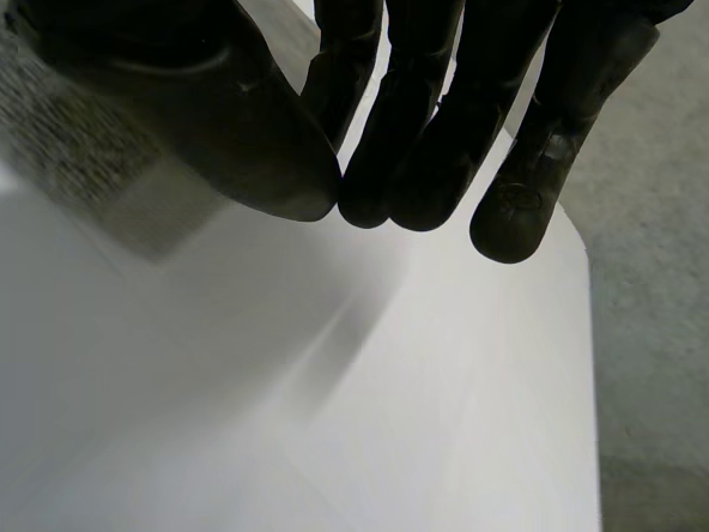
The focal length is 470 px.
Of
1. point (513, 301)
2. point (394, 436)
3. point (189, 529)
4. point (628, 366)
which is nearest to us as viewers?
point (189, 529)

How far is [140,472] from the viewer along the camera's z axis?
0.411ft

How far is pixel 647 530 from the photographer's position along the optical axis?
2.609ft

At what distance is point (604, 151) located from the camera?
561 mm

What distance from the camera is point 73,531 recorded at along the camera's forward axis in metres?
0.111

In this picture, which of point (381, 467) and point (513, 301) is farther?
point (513, 301)

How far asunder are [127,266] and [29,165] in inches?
1.45

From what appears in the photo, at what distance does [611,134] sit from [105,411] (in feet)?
1.954

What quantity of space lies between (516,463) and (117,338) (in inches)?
9.01

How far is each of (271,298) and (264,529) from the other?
0.247 ft

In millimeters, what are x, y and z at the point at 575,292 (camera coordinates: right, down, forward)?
(214, 26, 454)

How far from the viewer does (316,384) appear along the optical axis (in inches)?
7.03

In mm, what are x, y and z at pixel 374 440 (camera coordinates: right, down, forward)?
(8, 71, 191)

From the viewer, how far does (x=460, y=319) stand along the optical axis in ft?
0.879

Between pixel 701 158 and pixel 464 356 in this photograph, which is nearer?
pixel 464 356

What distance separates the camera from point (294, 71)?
269 mm

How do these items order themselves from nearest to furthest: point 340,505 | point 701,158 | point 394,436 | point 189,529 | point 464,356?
1. point 189,529
2. point 340,505
3. point 394,436
4. point 464,356
5. point 701,158

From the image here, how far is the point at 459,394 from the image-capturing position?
0.807 ft

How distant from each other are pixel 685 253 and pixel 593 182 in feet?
0.471

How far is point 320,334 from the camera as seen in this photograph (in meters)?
0.187

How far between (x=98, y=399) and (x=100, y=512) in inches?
1.07

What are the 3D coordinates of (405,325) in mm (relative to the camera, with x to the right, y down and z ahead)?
(25, 29, 229)
